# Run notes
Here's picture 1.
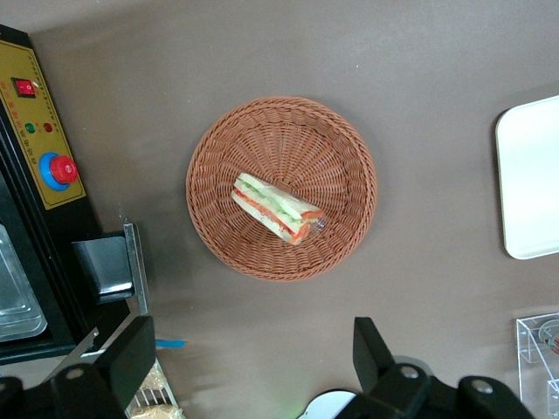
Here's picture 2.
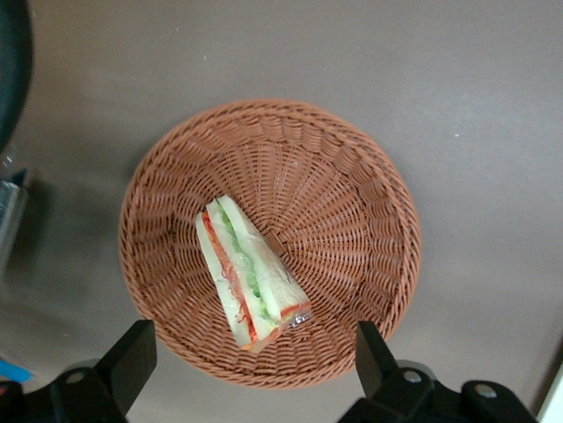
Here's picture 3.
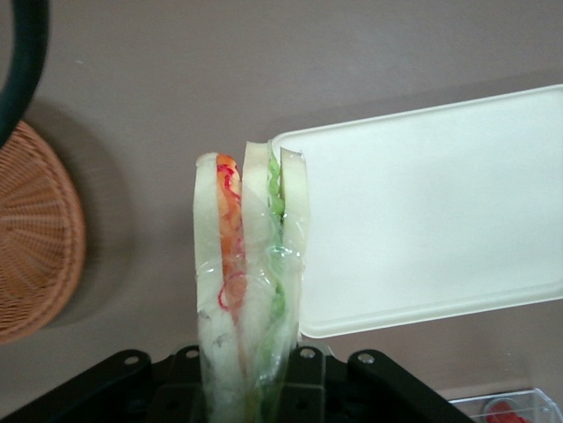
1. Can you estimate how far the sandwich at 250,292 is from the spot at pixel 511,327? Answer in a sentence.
Between the spot at pixel 511,327 and the sandwich at 250,292, the distance is 477 mm.
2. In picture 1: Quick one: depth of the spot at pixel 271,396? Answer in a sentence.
The spot at pixel 271,396 appears at a camera distance of 714 mm.
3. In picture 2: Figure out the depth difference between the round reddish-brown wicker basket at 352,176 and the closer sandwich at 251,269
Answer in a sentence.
The round reddish-brown wicker basket at 352,176 is more remote from the camera than the sandwich at 251,269 by 45 mm.
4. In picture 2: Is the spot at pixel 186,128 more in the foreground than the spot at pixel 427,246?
yes
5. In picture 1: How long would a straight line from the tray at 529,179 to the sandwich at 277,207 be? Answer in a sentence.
The direct distance between the tray at 529,179 and the sandwich at 277,207 works out to 422 mm.
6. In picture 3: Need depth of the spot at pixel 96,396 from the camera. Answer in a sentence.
Along the camera's viewing axis, the spot at pixel 96,396 is 95 mm out.
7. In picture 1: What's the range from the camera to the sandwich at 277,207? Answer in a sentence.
The photo places the sandwich at 277,207 at a depth of 485 mm.
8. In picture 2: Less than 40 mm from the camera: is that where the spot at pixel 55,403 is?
no
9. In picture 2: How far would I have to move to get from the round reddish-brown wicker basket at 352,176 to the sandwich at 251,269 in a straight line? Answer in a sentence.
The segment joining the round reddish-brown wicker basket at 352,176 and the sandwich at 251,269 has a length of 136 mm.
